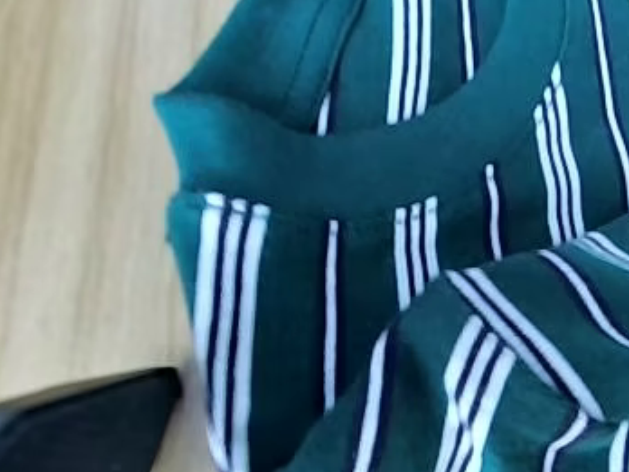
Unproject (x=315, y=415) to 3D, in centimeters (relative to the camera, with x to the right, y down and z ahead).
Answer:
(0.0, 3.3, 9.9)

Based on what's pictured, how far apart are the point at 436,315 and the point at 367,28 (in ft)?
0.267

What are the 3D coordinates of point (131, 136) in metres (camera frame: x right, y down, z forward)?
(-0.039, -0.020, 0.131)

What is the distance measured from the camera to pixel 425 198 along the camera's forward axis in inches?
4.98

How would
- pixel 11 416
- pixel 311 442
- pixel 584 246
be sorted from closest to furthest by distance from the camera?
1. pixel 11 416
2. pixel 311 442
3. pixel 584 246

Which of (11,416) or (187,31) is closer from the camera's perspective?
(11,416)

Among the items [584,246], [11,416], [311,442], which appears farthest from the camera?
[584,246]

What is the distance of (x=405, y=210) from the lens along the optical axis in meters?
0.124

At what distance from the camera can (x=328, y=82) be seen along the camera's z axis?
13.7 cm

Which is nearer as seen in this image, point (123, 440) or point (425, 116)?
point (123, 440)

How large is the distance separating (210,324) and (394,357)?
35 mm

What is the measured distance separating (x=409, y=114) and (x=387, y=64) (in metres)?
0.015

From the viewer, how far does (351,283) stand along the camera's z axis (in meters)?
0.113

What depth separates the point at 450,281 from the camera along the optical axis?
10.4cm

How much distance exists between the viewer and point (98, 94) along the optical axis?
0.136 m

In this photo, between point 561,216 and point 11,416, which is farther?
point 561,216

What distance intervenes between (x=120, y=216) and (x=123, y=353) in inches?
1.16

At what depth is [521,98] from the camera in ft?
0.474

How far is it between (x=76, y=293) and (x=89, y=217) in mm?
17

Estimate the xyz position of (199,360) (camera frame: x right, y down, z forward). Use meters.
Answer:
(-0.021, 0.023, 0.102)

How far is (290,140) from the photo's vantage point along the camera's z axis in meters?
0.125

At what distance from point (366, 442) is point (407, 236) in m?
0.049

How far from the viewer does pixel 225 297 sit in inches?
4.18
